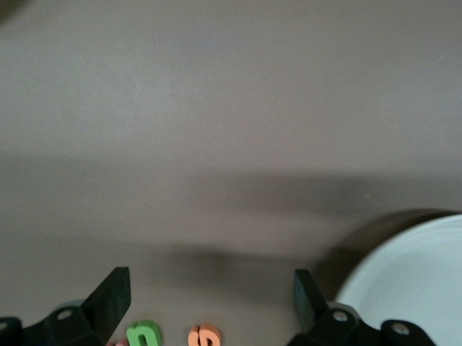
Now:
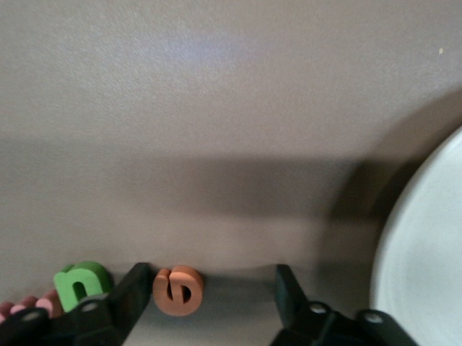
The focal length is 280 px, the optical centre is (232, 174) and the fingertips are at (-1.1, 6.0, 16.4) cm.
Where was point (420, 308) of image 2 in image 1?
out of view
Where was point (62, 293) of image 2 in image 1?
[131, 341]
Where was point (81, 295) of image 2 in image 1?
[143, 343]
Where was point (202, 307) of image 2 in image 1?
out of view
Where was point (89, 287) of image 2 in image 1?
[148, 339]
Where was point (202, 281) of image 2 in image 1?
[220, 335]
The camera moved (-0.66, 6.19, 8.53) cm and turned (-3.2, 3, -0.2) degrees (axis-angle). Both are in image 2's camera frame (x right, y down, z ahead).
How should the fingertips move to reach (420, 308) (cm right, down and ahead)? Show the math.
Same point in image 1: out of view, so can't triangulate
Estimated depth ≈ 14.4 cm
Right of the camera ≈ 9.8 cm
Down from the camera ≈ 7.0 cm
From the fingertips = (right, down, depth) - fingertips = (9.8, 7.0, 14.4) - (-1.1, 6.0, 16.4) = (10.9, 1.0, -2.0) cm
Between the fingers? no
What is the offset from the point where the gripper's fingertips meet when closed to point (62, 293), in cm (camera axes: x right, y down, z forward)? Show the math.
Same point in image 1: (131, 341)
Lens distortion: small
With the camera's turn undone = (131, 341) rotated by (3.2, -3, 0.2) degrees = (117, 323)
Disparity in x = 117 - 62 = 55 px
Pixels from centre = 117 - 232 = -115 px
Depth = (focal length * move right - pixels from centre * move ahead) / disparity = (280 * (-0.66) - (-115) * 8.53) / 55 = (-184.8 - (-980.95)) / 55 = 796.15 / 55 = 14.5 cm
Right of the camera = (x - centre x) * depth / focal length = (62 - 232) * 14.5 / 280 = -8.8 cm
Down from the camera = (y - centre y) * depth / focal length = (293 - 174) * 14.5 / 280 = 6.2 cm
From the fingertips = (right, down, depth) - fingertips = (-8.8, 6.2, 14.5) - (-1.1, 6.0, 16.4) = (-7.7, 0.2, -1.9) cm
Between the fingers? no
